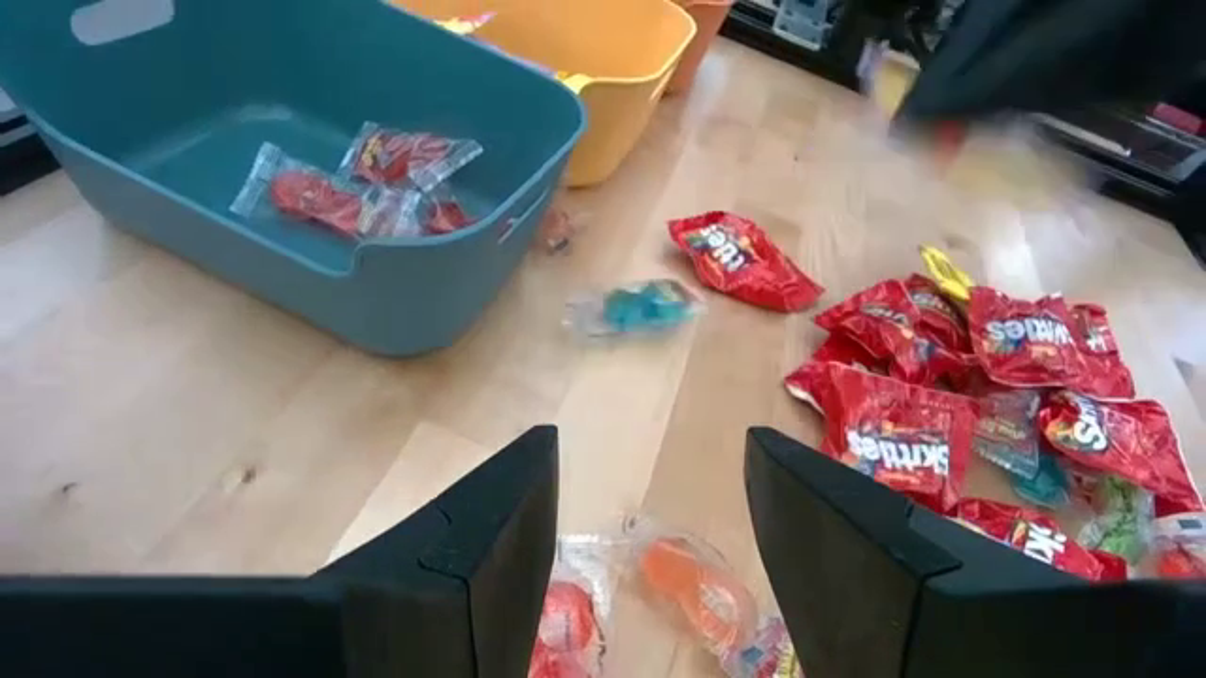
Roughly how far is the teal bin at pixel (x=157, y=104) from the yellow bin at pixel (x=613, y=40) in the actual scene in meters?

That's roughly 0.272 m.

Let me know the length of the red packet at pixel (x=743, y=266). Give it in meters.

I make the red packet at pixel (x=743, y=266) about 0.079 m.

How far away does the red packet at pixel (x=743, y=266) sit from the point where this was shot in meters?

It's 0.340 m away.

